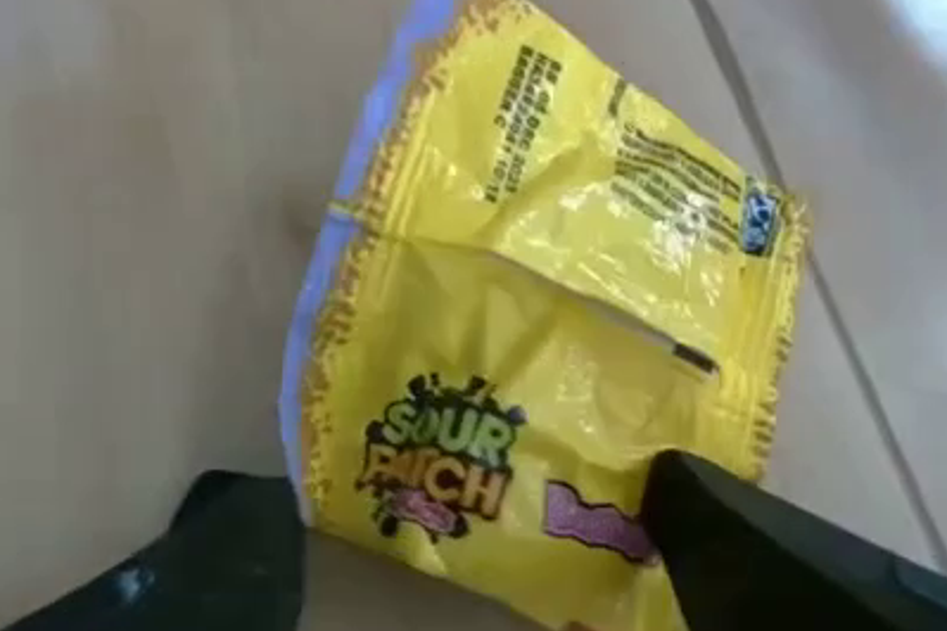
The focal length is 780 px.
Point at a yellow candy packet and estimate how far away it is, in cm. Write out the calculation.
Location: (542, 323)
Opposite edges: (459, 582), (633, 85)
Apparent span = √((633 − 459)² + (582 − 85)²) = 527 px
Physical span ≈ 6.6 cm
Depth = focal length × physical span / apparent span = 780 × 6.6 / 527 = 9.8 cm
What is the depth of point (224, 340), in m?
0.10
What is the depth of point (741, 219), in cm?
10.1
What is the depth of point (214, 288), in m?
0.11
